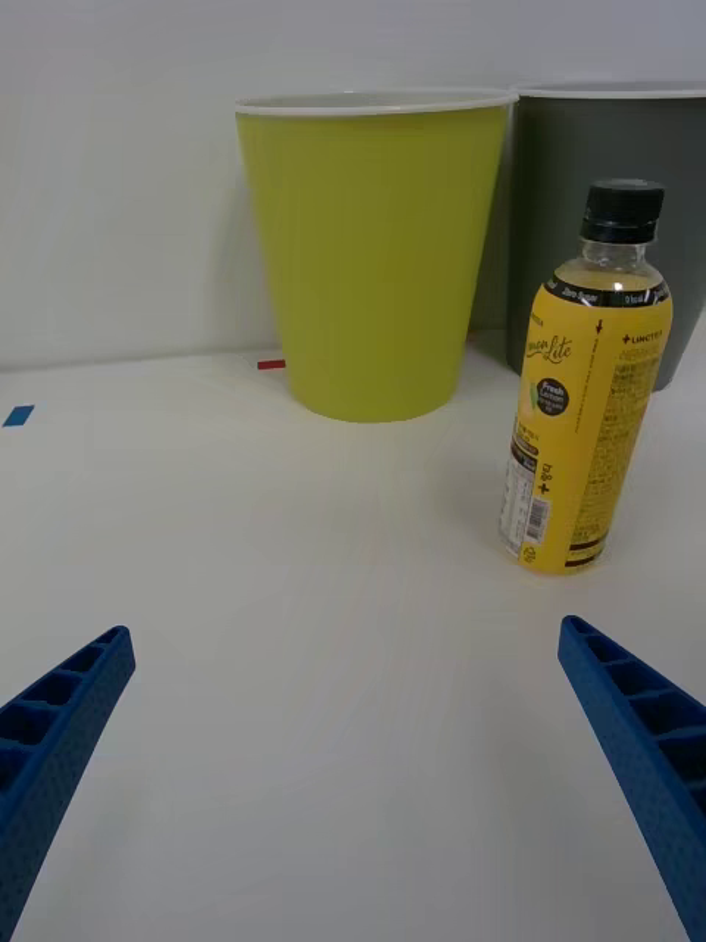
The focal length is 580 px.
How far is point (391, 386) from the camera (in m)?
0.46
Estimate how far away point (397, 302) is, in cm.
41.9
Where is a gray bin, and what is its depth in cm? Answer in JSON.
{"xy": [574, 155], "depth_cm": 40.6}
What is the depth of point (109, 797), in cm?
23.6
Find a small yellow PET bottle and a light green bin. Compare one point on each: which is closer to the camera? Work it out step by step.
Small yellow PET bottle: at (590, 383), depth ≈ 26.6 cm
Light green bin: at (369, 249), depth ≈ 39.2 cm
Depths: 26.6 < 39.2
Closer: small yellow PET bottle
